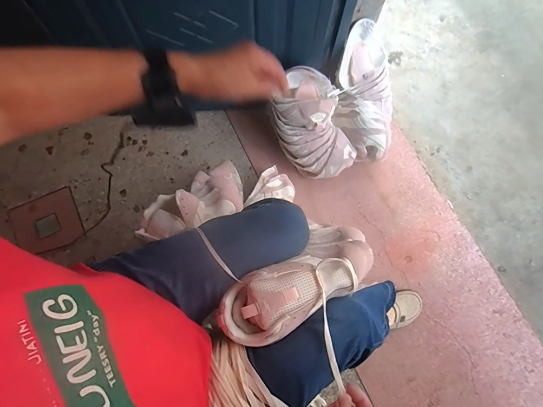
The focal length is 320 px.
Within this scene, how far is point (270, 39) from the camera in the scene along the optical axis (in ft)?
2.593

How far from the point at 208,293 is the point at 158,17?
59.9cm

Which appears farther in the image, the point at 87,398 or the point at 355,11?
the point at 355,11

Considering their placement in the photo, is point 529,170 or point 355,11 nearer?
point 355,11

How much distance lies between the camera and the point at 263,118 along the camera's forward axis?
3.501 feet

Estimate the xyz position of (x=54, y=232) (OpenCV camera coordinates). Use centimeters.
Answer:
(-67.6, 9.0, 100.7)

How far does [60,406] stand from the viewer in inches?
8.03

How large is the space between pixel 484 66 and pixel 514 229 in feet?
2.263

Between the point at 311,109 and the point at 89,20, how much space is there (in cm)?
53.6

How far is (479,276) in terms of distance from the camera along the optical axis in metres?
0.975

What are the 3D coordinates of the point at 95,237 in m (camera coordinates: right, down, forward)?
(-0.536, 0.103, 0.983)

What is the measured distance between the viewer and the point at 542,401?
2.987ft

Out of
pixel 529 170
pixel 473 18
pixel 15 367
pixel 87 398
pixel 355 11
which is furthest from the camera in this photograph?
pixel 473 18

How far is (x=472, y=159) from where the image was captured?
1.140 meters

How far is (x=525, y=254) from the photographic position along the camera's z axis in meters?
1.052

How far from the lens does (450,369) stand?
89.7 cm

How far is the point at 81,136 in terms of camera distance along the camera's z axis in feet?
3.511

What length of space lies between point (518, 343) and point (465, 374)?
0.657 feet

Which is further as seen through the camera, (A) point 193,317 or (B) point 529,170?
(B) point 529,170

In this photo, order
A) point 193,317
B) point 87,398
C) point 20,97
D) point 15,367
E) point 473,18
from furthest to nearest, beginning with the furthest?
point 473,18, point 193,317, point 20,97, point 87,398, point 15,367

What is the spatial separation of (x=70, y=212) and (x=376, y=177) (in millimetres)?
973

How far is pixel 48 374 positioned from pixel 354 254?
40.9 centimetres

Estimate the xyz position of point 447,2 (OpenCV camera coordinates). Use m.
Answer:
(0.784, -0.893, 1.438)
